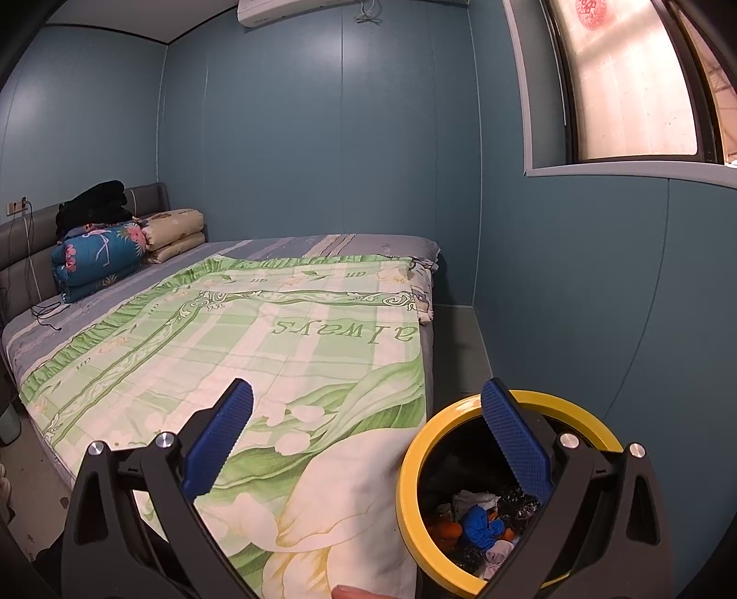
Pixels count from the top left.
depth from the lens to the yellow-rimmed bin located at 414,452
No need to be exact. Approximately 258 mm.
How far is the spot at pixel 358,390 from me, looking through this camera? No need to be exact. Approximately 454 mm.
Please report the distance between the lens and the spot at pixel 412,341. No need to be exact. Approximately 598 mm.
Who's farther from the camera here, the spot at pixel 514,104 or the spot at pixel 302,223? The spot at pixel 302,223.
